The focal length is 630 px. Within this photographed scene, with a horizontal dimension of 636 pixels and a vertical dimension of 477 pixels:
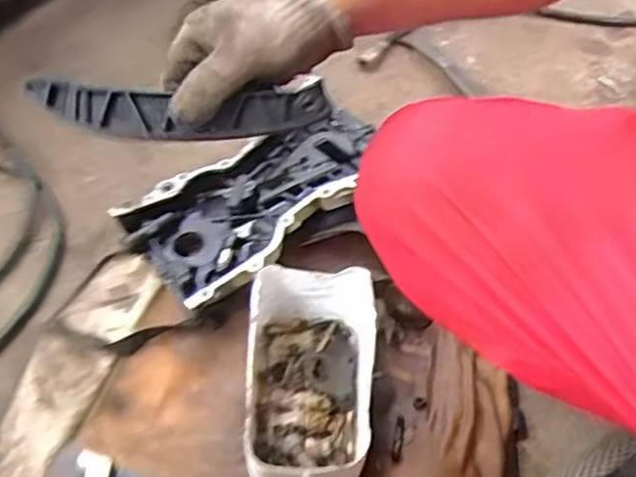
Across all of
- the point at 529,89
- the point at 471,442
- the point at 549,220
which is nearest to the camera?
the point at 549,220

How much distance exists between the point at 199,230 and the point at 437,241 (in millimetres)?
455

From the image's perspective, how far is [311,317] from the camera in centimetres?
73.4

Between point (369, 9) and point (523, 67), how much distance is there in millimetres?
747

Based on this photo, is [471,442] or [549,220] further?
[471,442]

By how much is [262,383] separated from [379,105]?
52.8 cm

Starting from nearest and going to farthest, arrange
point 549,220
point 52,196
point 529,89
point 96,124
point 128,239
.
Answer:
point 549,220 → point 96,124 → point 128,239 → point 52,196 → point 529,89

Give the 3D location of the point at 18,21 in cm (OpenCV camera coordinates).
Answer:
(-54.8, -39.5, 114.3)

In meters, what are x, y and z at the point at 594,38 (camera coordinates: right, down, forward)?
(0.497, -0.359, 1.127)

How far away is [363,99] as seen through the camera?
3.303ft

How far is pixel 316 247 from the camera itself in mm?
809

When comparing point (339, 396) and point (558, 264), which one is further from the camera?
point (339, 396)

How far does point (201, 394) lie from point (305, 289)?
0.525ft

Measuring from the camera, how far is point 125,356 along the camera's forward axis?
2.273ft

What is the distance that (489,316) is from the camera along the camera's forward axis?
0.42m

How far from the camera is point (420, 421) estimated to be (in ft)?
2.18

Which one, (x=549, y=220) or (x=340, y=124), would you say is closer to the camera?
(x=549, y=220)

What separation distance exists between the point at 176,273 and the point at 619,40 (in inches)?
35.87

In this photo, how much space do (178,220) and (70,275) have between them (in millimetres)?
150

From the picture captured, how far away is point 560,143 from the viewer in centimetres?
40.6

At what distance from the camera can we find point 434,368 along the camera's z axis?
69.3cm

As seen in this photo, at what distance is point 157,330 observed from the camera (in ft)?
2.34

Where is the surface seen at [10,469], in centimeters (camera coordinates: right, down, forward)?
(-31.1, 23.4, 63.8)
